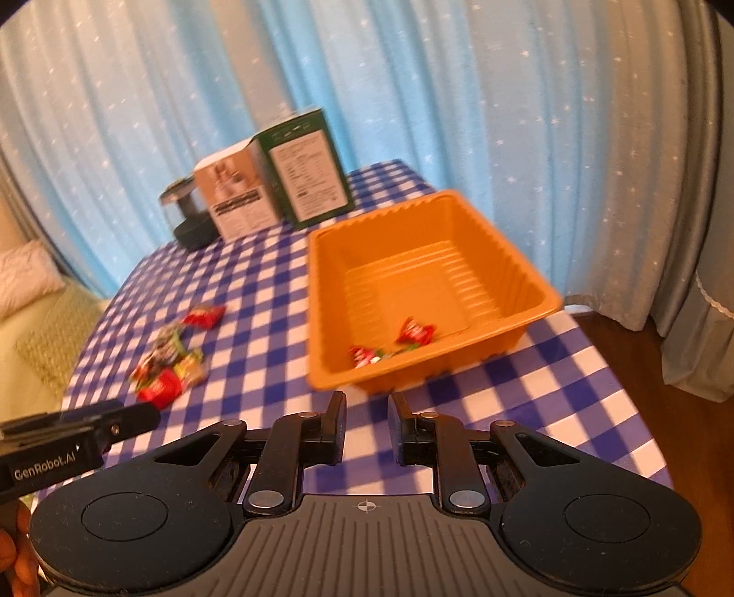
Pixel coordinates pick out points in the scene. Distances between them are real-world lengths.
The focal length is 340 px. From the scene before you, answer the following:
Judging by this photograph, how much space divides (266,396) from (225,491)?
0.300 meters

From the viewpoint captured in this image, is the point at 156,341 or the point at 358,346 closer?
the point at 358,346

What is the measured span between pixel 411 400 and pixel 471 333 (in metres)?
0.087

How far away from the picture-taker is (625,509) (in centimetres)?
4.4

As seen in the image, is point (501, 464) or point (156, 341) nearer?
point (501, 464)

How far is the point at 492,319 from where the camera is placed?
13.49 inches

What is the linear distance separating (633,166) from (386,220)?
89.1cm

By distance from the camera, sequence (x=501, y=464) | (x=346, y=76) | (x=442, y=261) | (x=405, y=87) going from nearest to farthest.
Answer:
(x=501, y=464) < (x=442, y=261) < (x=346, y=76) < (x=405, y=87)

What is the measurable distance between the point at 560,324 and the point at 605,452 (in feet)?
0.466

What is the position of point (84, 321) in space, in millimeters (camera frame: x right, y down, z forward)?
(-1159, 11, 1072)

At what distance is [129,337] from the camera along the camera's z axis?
53.8 cm

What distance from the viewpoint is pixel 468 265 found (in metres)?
0.415

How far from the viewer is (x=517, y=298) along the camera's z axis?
1.001ft

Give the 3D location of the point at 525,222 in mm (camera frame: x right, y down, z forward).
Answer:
(467, -280, 903)

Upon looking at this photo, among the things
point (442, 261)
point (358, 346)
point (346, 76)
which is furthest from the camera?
point (346, 76)

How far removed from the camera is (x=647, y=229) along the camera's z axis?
0.803 m

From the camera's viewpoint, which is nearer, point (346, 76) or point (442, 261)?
point (442, 261)

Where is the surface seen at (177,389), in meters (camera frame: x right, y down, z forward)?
(-0.240, 0.090, 0.387)

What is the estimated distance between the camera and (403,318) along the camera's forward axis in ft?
1.259

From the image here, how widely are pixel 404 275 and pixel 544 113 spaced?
2.162 ft

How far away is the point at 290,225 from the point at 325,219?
8.8cm

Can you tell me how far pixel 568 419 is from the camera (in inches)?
9.40

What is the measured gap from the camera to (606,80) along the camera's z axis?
1.934 ft
